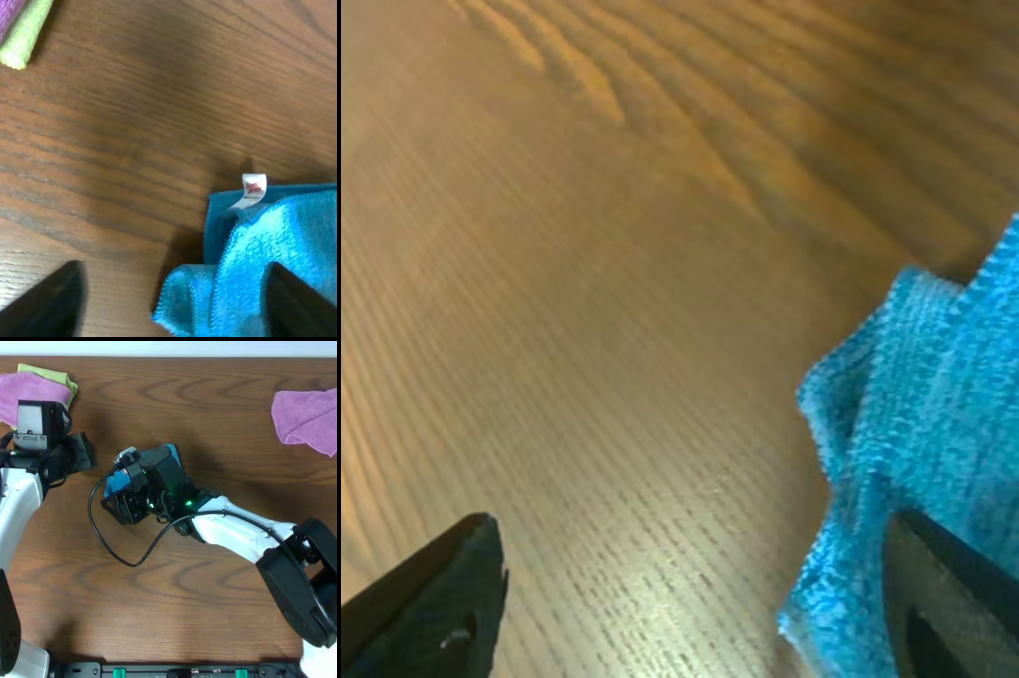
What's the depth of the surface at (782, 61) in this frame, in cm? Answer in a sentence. The depth is 20.4 centimetres.
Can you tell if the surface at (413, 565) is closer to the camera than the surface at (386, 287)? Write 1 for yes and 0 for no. 1
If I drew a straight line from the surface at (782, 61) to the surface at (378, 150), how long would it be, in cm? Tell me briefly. Around 21.4 centimetres, point to point.
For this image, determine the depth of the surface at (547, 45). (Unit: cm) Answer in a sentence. The depth is 26.8 centimetres.
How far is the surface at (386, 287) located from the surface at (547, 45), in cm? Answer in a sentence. My estimate is 12.8 centimetres.
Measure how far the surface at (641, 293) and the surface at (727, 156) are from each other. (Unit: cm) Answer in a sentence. I get 5.4 centimetres.
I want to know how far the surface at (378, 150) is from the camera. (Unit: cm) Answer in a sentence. Its depth is about 30.7 centimetres.
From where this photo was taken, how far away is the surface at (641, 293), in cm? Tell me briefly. Maybe 20.2 centimetres.
